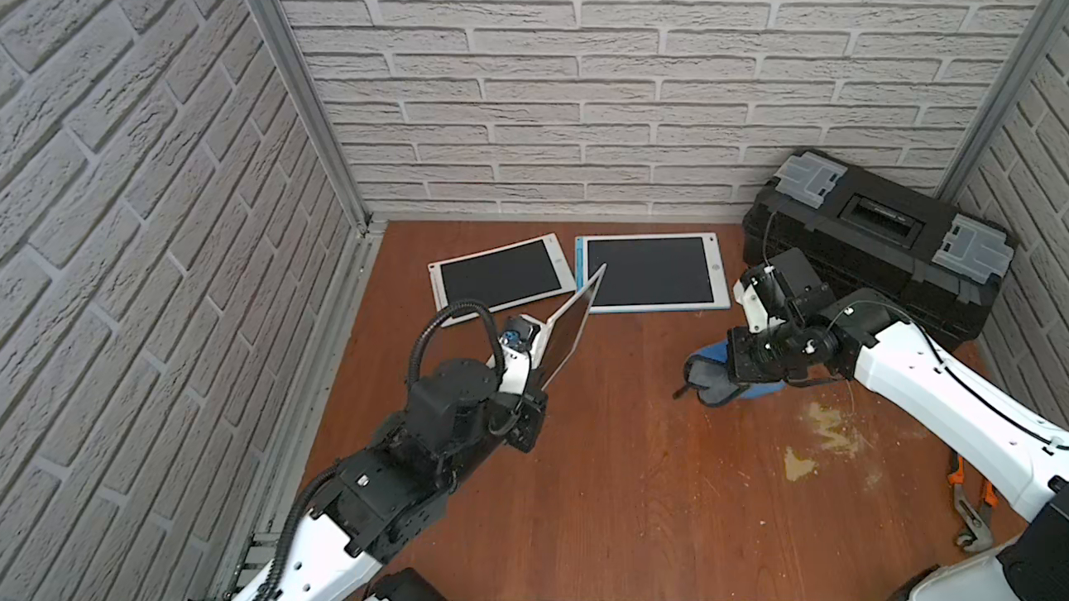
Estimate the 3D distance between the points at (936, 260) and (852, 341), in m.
0.481
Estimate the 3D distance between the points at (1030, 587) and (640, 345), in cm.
65.1
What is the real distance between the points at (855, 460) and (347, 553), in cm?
73.4
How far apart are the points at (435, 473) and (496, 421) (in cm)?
9.5
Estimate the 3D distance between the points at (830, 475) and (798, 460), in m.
0.050
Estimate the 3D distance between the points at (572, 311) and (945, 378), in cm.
42.3
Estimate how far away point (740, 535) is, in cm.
85.0
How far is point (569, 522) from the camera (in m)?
0.857
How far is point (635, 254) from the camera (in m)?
1.176
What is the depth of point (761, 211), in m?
1.039
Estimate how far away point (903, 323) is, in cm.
55.9
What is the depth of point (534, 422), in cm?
63.2
